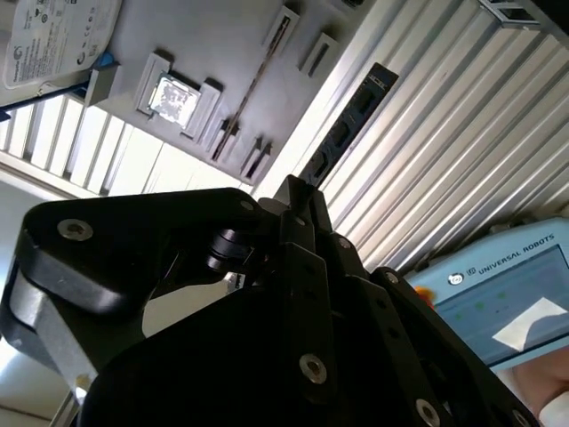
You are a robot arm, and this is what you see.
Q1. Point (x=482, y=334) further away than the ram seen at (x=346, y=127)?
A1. Yes

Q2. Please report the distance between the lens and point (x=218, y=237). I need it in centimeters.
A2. Roughly 10.0 cm from the viewpoint.

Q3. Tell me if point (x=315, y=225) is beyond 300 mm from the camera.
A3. No

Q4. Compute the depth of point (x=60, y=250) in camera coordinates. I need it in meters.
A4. 0.066 m, roughly.

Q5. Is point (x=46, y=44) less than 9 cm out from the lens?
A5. No

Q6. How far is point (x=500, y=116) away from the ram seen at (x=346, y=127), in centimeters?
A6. approx 26.5 cm

